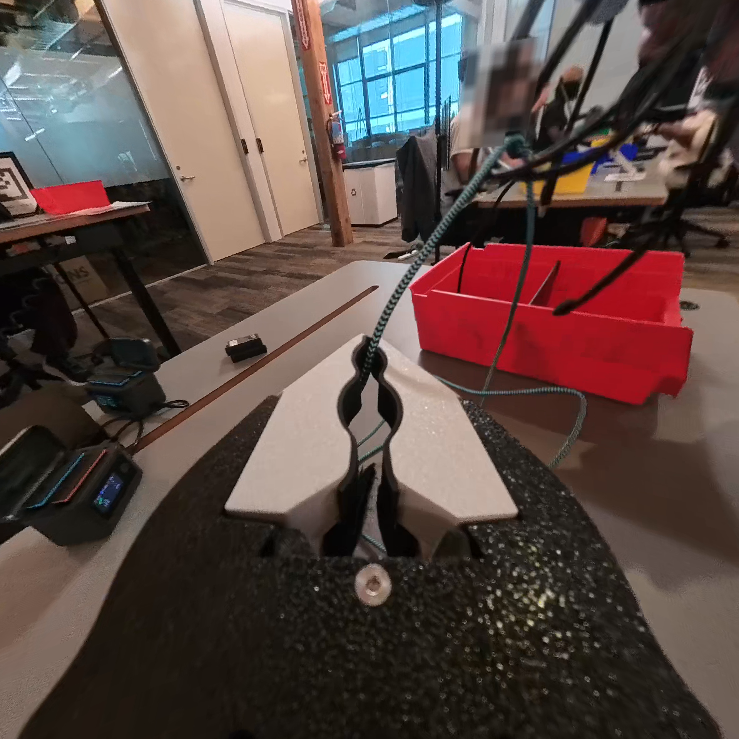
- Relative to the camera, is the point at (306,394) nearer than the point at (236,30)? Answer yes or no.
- yes
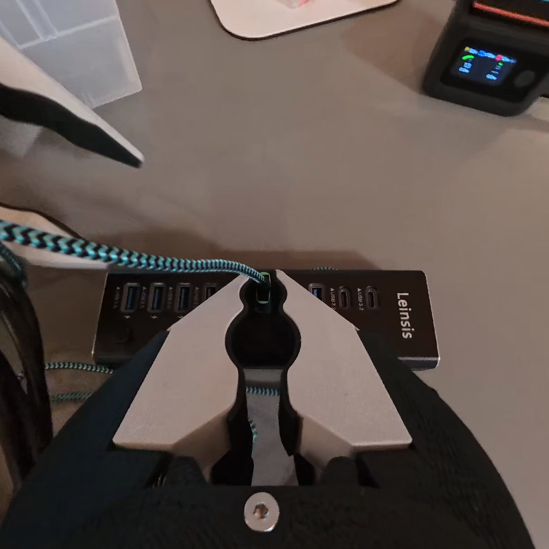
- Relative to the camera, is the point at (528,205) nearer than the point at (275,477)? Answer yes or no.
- no
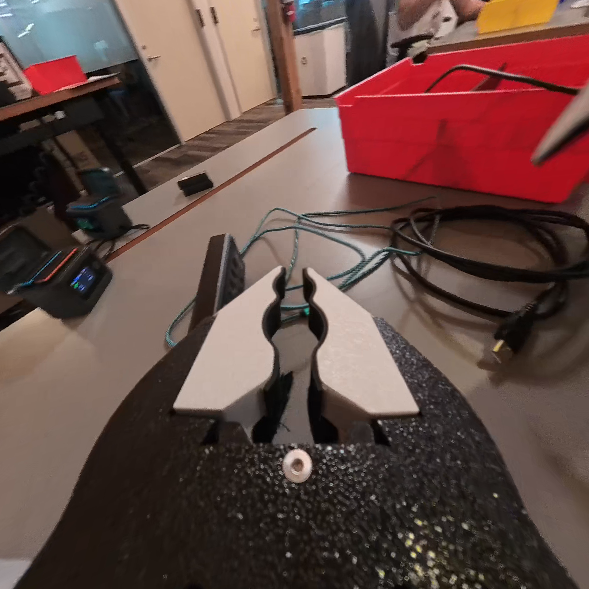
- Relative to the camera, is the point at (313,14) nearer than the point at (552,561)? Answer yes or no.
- no
